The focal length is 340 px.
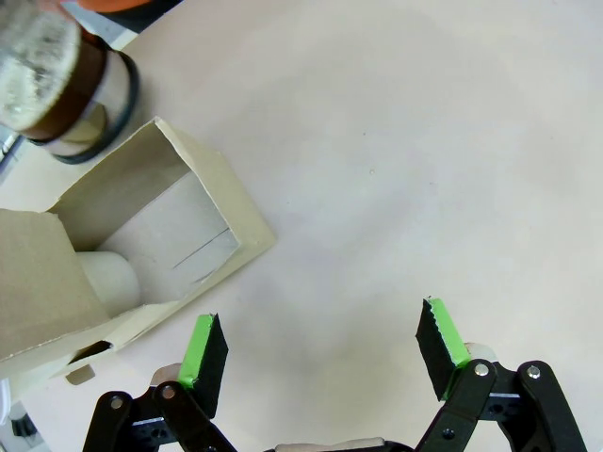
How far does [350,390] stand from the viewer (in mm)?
228

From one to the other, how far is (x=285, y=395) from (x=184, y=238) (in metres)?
0.14

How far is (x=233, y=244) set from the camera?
24.5cm

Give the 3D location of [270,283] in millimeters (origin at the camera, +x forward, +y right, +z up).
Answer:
(240, -21, -38)

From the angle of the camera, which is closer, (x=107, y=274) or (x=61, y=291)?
(x=61, y=291)

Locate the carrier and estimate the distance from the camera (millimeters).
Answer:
(160, 226), 253 millimeters

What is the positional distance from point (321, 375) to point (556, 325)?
190mm

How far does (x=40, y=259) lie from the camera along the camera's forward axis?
13.0cm

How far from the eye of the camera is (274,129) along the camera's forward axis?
24.6cm

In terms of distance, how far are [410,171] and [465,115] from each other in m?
0.07

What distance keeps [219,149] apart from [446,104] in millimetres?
176

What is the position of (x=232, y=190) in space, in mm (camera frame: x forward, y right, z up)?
(210, -43, 25)

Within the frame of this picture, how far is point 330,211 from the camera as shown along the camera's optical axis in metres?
0.24

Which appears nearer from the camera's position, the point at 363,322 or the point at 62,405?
the point at 363,322

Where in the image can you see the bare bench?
(424, 141)

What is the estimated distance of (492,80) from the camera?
0.740 ft

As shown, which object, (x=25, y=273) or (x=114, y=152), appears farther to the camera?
(x=114, y=152)

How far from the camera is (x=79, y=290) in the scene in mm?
147

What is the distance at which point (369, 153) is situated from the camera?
9.27 inches
